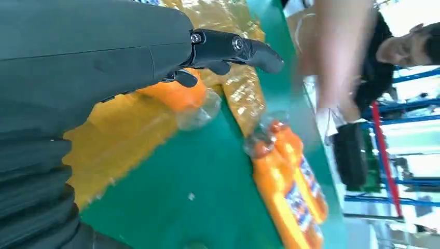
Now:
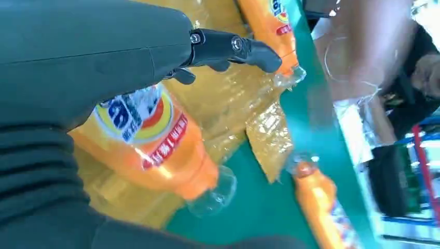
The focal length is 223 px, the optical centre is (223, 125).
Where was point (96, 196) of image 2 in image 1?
hidden
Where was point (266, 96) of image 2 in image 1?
hidden
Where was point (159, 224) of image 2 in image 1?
[140, 155]
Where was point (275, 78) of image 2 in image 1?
hidden
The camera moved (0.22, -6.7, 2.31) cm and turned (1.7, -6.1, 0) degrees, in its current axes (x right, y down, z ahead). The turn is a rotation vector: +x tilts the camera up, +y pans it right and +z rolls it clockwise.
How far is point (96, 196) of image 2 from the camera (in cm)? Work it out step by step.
Match in image 1: hidden, so can't triangulate
Estimated depth ≈ 20.3 cm
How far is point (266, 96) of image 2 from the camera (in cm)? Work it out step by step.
Match in image 1: hidden, so can't triangulate
Estimated depth ≈ 43.2 cm
